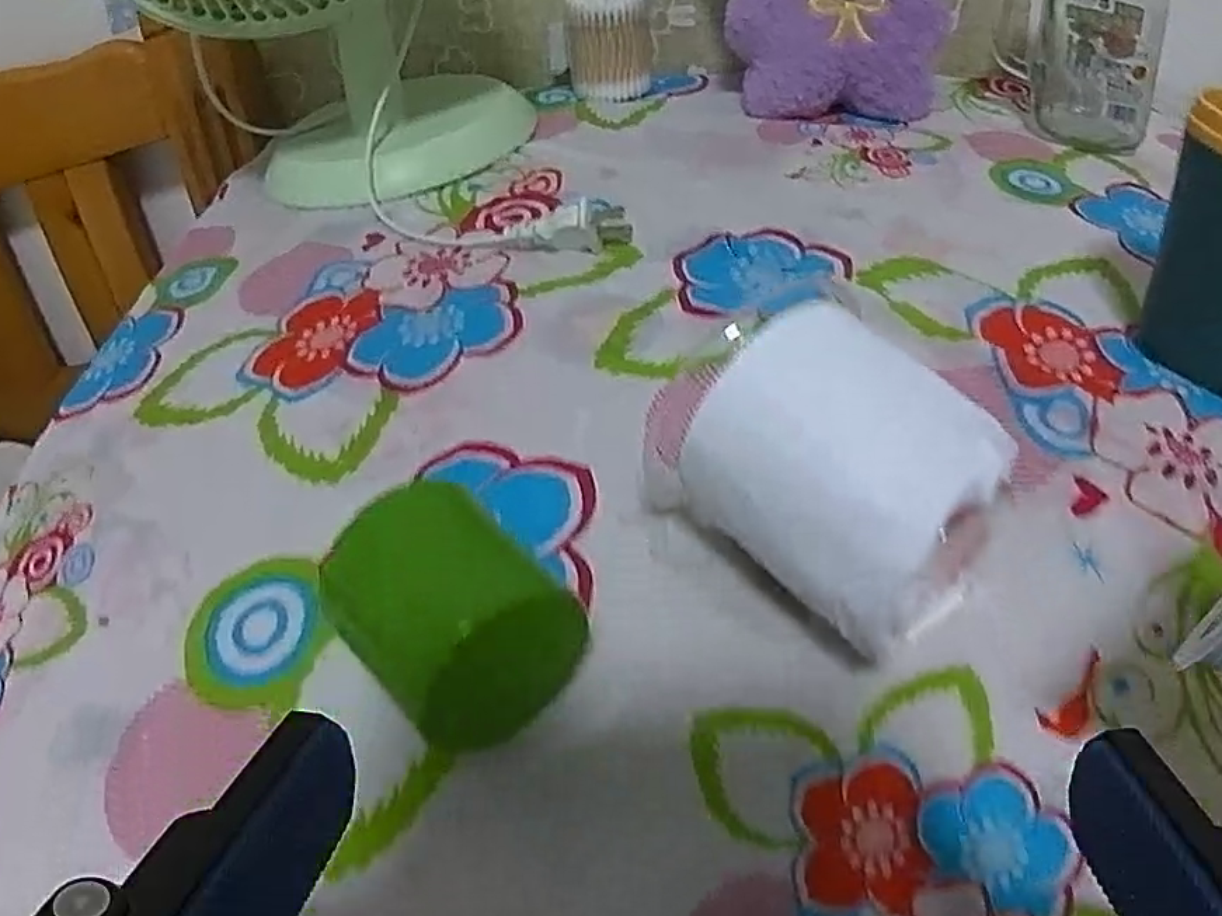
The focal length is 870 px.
approx. length of the green cup @ (435, 599) (inches): 2.6
deeper object, the cotton-swab jar @ (608, 10) vs the green cup @ (435, 599): cotton-swab jar
